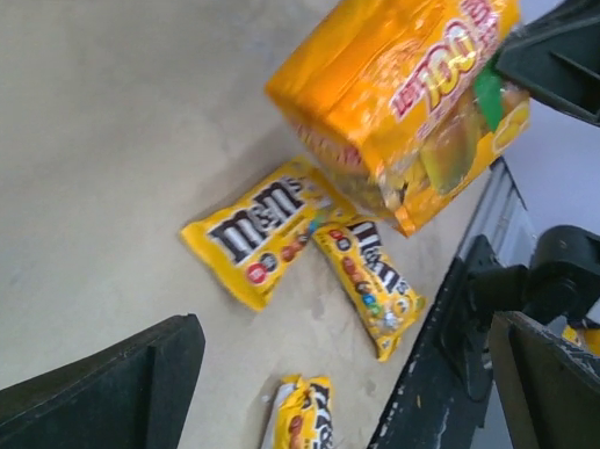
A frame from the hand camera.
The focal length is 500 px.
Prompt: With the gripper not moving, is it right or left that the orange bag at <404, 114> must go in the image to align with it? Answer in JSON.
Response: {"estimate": "left"}

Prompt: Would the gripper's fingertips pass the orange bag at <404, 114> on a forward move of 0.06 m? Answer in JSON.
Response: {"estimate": false}

